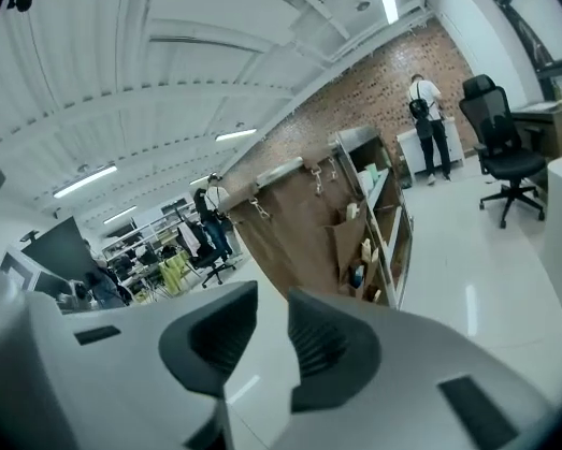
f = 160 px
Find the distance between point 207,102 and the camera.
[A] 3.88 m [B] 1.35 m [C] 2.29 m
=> C
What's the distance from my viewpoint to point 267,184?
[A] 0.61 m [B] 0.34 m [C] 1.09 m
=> B
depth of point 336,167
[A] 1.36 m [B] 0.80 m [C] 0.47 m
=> C
